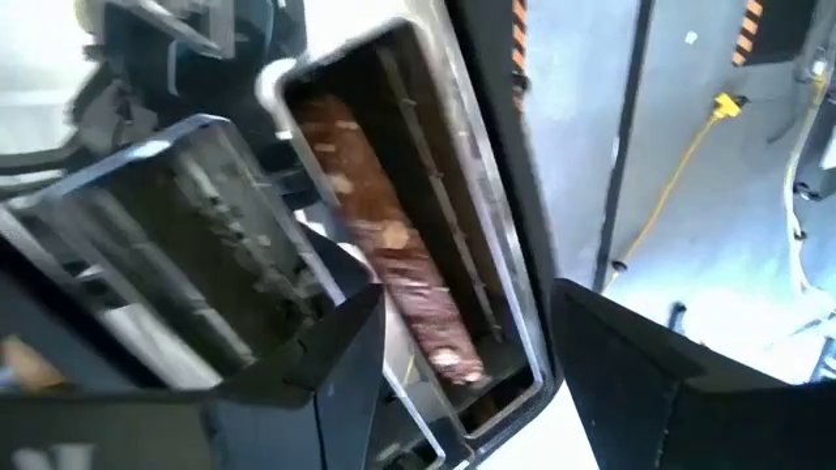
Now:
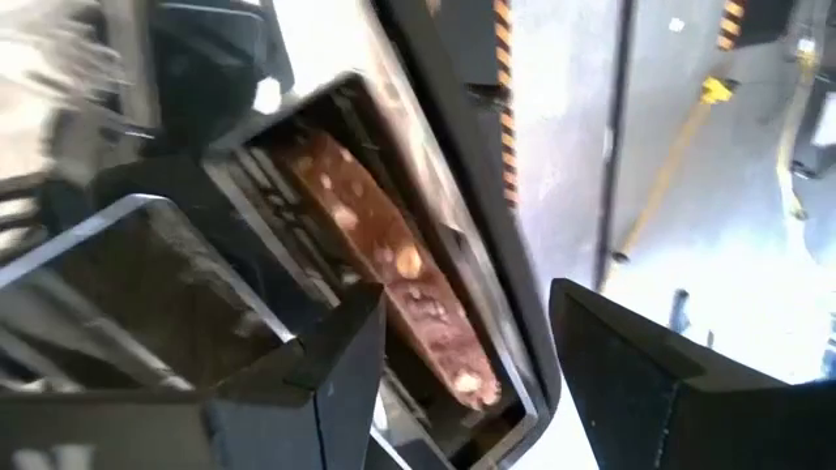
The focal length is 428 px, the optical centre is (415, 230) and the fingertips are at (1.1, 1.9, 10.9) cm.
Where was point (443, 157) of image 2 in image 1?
[480, 118]
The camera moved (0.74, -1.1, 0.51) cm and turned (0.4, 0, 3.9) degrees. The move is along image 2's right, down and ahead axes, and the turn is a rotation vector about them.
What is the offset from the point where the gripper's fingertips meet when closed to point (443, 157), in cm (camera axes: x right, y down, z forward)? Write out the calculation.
In image 1: (480, 118)
Lens distortion: small
With the camera's turn undone = (480, 118) rotated by (-0.4, 0, -3.9) degrees = (472, 117)
Shift in y = 117 - 157 = -40 px
Pixels from centre = 117 - 230 = -113 px
Depth = (focal length * move down - pixels from centre * move ahead) / shift = (428 * (-1.1) - (-113) * 0.51) / (-40) = (-470.8 - (-57.63)) / (-40) = -413.17 / (-40) = 10.3 cm
Right of the camera = (x - centre x) * depth / focal length = (443 - 415) * 10.3 / 428 = 0.7 cm
Down from the camera = (y - centre y) * depth / focal length = (157 - 230) * 10.3 / 428 = -1.8 cm
From the fingertips = (right, down, depth) - fingertips = (0.7, -1.8, 10.3) - (1.1, 1.9, 10.9) = (-0.4, -3.7, -0.6) cm
Between the fingers? no
